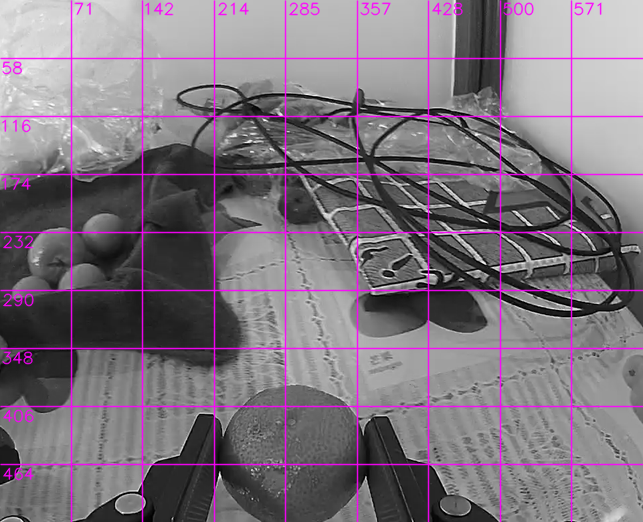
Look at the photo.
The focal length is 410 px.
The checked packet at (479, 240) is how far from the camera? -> 26.5 cm.
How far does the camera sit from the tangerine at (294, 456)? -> 9.3 cm.
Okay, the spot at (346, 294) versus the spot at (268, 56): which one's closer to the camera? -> The spot at (346, 294).
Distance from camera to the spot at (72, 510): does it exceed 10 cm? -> Yes.
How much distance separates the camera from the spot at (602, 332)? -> 21.9 cm.
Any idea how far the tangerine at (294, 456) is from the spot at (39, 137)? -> 44.1 cm.
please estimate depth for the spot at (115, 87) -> 32.4 cm.
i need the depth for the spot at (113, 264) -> 27.3 cm.
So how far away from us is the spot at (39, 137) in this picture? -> 36.0 cm.
